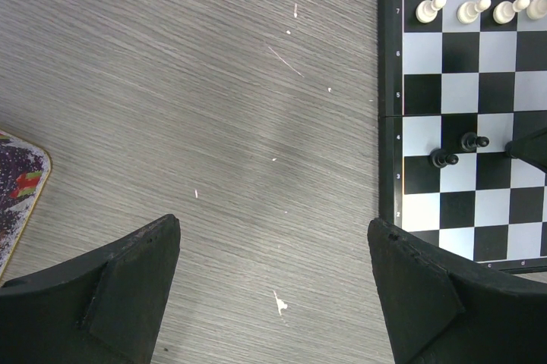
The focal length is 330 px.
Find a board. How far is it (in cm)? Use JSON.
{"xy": [483, 77], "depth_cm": 26.2}
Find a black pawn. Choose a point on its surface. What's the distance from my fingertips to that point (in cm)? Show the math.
Where the fingertips would meet: at (273, 223), depth ≈ 14.9 cm
Black pawn: at (441, 158), depth ≈ 26.2 cm
Forward = object depth − fingertip depth = 26.2 − 14.9 = 11.3 cm
Right of the fingertips ≈ 13.2 cm
Down from the fingertips ≈ -3.8 cm
Straight-line distance = √(forward² + right² + down²) = √(11.3² + 13.2² + (-3.8)²) = 17.8 cm
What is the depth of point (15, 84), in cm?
24.5
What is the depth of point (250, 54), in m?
0.26
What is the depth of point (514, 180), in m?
0.28
